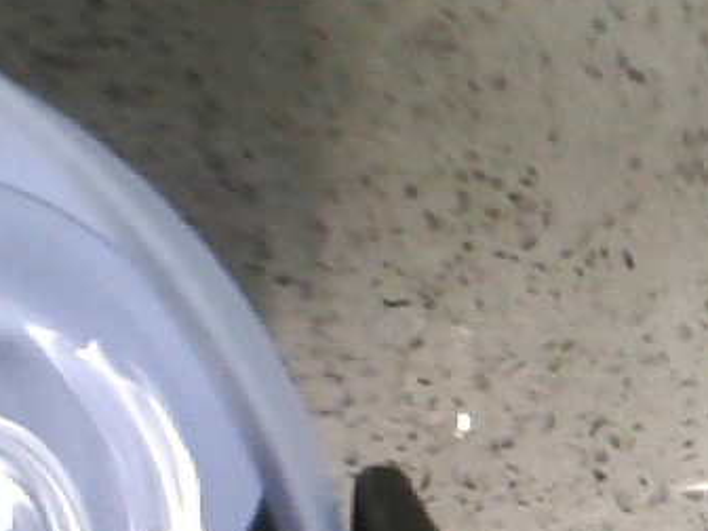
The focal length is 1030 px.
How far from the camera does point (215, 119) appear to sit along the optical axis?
0.17 metres

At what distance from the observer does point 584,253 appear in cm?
16.5

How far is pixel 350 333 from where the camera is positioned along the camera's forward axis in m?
0.17

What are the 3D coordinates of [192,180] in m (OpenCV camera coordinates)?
(-0.027, -0.014, 0.169)

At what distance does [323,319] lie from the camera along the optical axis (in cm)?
16.9

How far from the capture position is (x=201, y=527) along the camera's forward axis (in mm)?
153

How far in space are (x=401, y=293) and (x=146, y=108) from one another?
52 millimetres

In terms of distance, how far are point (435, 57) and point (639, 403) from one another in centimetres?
6.4

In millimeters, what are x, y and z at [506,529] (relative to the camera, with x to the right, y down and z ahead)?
(25, 43, 168)

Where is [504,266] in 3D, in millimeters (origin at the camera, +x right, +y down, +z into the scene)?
(24, 0, 166)

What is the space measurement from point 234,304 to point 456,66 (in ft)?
0.17

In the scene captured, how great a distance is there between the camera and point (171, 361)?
15.1 centimetres

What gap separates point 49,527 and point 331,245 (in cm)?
6.2

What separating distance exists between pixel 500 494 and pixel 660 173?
0.188 feet

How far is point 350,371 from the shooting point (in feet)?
0.55

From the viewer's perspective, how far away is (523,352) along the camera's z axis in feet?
0.55

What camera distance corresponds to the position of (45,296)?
5.99 inches
